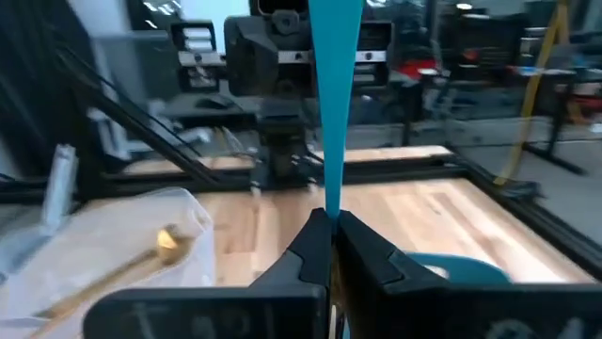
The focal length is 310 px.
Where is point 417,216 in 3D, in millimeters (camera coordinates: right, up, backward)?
(178, -76, -493)

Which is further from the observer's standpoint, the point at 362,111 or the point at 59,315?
the point at 362,111

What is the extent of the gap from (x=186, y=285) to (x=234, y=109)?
2.146ft

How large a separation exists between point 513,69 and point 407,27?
146.5cm

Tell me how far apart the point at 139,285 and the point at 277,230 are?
0.208m

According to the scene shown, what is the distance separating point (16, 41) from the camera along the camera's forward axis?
450 millimetres

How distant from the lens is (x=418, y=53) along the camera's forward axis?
233.4 cm

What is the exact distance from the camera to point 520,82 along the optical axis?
2.064 m

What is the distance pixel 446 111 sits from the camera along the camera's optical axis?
3151 millimetres

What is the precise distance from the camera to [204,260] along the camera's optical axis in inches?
13.56

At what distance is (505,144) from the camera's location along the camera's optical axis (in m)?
3.105

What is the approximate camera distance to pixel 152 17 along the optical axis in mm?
3110

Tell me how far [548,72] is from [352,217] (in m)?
2.800

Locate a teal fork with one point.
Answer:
(331, 86)

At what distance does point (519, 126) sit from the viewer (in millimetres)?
3309

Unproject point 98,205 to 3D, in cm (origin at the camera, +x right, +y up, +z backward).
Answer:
(-37.2, -6.5, -53.9)

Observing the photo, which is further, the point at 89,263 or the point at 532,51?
the point at 532,51

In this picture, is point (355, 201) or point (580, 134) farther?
point (580, 134)
